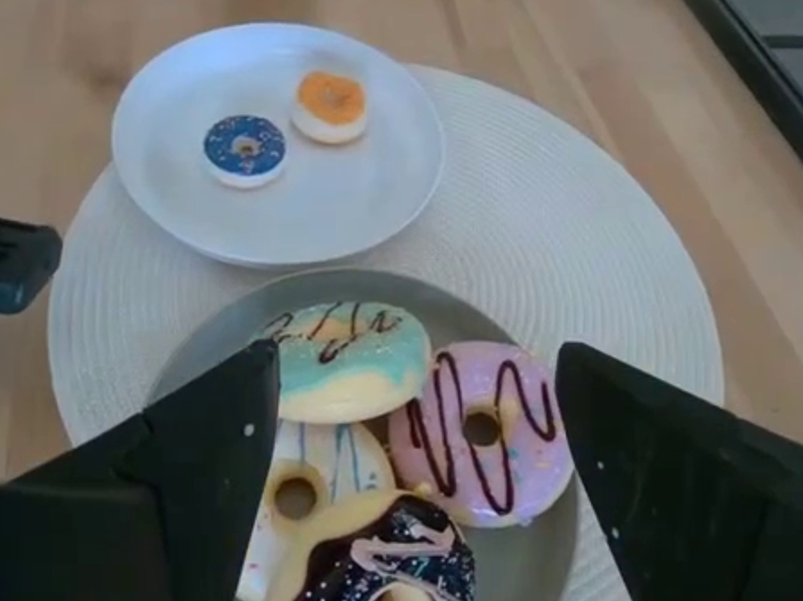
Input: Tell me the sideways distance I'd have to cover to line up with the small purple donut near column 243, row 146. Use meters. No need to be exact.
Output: 0.08 meters to the left.
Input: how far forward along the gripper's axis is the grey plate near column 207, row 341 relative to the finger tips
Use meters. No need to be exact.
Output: 0.15 meters from the fingertips.
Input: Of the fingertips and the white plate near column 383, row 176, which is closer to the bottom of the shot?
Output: The fingertips are nearer the bottom of the shot than the white plate near column 383, row 176.
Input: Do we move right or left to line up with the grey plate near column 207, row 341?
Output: I'd say left.
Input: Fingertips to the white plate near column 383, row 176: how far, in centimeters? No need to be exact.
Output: The gap is 26 centimeters.
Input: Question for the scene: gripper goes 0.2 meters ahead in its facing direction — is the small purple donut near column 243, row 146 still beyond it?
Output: yes
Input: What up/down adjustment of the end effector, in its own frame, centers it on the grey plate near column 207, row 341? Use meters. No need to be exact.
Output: Move 0.07 meters down.
